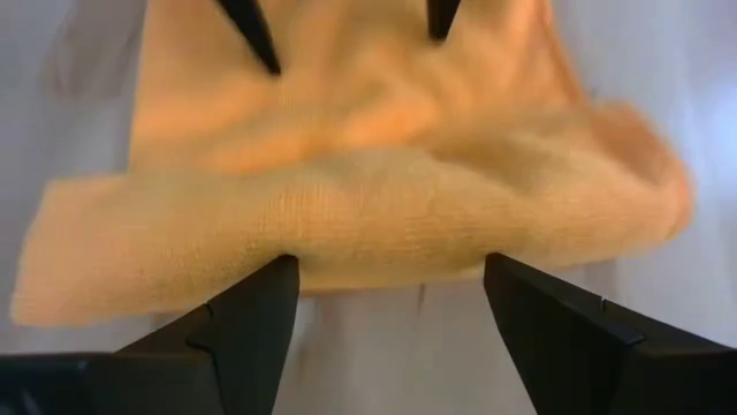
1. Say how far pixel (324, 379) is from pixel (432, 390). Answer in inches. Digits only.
1.6
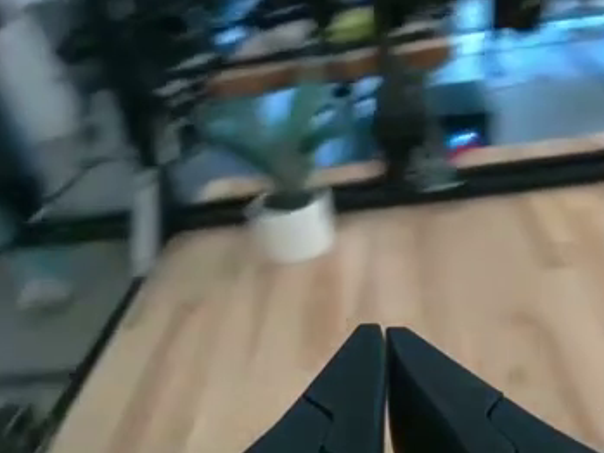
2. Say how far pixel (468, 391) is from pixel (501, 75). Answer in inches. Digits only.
164.7
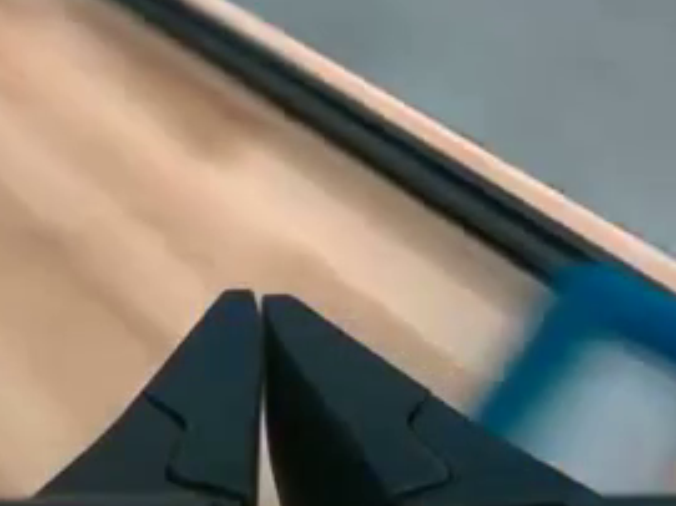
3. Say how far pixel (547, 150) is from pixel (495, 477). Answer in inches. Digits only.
56.1
